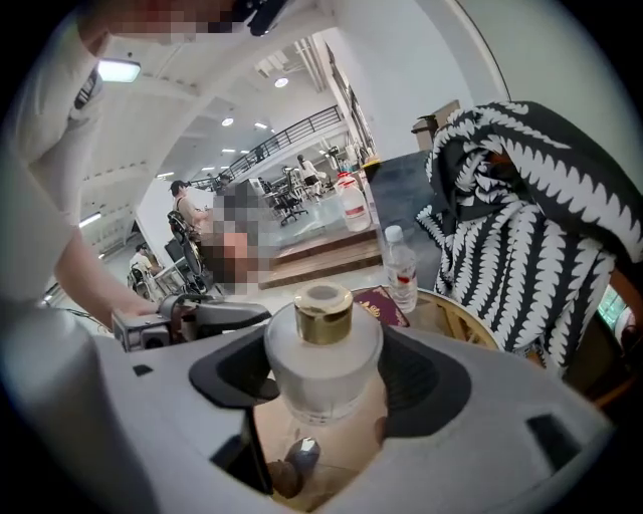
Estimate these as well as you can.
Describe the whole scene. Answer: A gripper is around a frosted bottle with a gold top, with a clear plastic bottle and a dark red booklet just behind it. A patterned black and white cloth is on the right, and someone's arm reaches in from the left. Behind them is a bright, white-walled indoor space with steps, a railing, office chairs and several people.
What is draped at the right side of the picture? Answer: It is a black cloth with a white leaf-like pattern.
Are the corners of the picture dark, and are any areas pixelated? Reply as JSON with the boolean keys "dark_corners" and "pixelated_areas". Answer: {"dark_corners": true, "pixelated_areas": true}
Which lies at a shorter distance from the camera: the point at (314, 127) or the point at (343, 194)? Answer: The point at (343, 194).
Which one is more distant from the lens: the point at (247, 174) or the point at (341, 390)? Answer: The point at (247, 174).
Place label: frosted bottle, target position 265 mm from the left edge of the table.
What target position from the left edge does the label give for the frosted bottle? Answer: 265 mm
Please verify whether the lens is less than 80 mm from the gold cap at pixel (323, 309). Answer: Yes.
